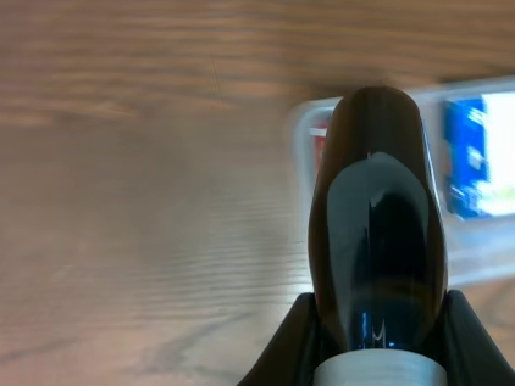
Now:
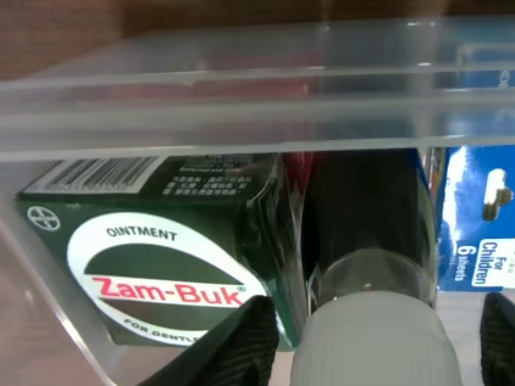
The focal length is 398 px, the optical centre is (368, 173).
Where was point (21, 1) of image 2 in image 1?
[268, 104]
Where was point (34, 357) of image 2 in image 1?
[203, 337]
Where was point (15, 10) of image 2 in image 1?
[265, 107]
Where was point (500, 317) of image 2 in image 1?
on the gripper
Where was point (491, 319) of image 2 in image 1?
on the gripper
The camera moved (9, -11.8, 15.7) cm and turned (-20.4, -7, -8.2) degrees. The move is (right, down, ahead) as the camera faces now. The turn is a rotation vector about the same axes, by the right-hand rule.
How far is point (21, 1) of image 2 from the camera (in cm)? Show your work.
Same point in image 1: (268, 104)
Lens distortion: small
With the camera's turn undone = (268, 104) rotated by (20.4, 7, 8.2) degrees = (331, -67)
Disparity in x = 331 − 21 = 310 px
Pixels from centre = 331 − 368 = -37 px
Depth = (focal length × move right − pixels from centre × move ahead) ÷ disparity = (398 × 9 − (-37) × 15.7) ÷ 310 = (3582 − (-580.9)) ÷ 310 = 4162.9 ÷ 310 = 13.4 cm
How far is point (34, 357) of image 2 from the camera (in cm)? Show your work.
Same point in image 1: (203, 337)
Lens distortion: small
With the camera's turn undone = (203, 337) rotated by (20.4, 7, 8.2) degrees = (257, 165)
Disparity in x = 257 − 34 = 223 px
Pixels from centre = 257 − 368 = -111 px
Depth = (focal length × move right − pixels from centre × move ahead) ÷ disparity = (398 × 9 − (-111) × 15.7) ÷ 223 = (3582 − (-1742.7)) ÷ 223 = 5324.7 ÷ 223 = 23.9 cm
